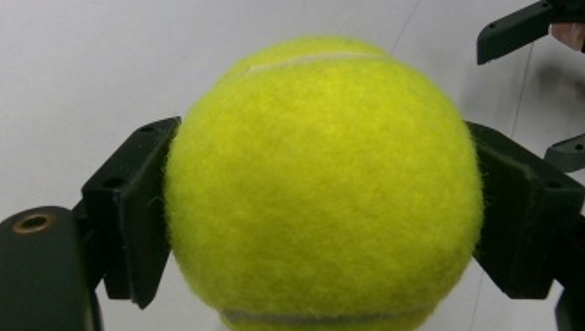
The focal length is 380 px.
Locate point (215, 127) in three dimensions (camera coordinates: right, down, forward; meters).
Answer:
(-0.015, -0.007, 0.074)

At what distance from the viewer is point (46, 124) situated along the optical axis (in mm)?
199

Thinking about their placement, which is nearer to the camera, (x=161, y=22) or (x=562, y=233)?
(x=562, y=233)

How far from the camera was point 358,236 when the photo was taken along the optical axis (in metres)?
0.07

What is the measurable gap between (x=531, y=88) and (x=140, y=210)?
11.35 inches

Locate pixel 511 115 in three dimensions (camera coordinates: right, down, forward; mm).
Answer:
(147, -33, 257)

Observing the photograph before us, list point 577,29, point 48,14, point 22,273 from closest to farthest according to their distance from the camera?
point 22,273, point 577,29, point 48,14

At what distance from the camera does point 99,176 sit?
0.254 feet

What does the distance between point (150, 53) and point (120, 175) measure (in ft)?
0.59

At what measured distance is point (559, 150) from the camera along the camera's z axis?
0.18 m

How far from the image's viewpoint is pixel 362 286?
0.07 m

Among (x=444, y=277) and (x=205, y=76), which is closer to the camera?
(x=444, y=277)

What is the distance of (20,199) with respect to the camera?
0.17 meters

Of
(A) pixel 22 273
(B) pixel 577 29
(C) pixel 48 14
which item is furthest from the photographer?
(C) pixel 48 14

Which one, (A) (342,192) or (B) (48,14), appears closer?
(A) (342,192)

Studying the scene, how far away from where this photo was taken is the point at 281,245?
0.229 ft

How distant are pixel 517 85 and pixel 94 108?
0.28 meters

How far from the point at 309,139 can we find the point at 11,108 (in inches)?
8.04

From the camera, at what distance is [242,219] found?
0.07 metres

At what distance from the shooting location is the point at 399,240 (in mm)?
69

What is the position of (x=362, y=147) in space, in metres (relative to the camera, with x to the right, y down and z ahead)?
(0.012, -0.003, 0.068)

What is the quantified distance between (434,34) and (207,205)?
0.889ft

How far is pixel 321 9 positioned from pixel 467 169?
239 millimetres
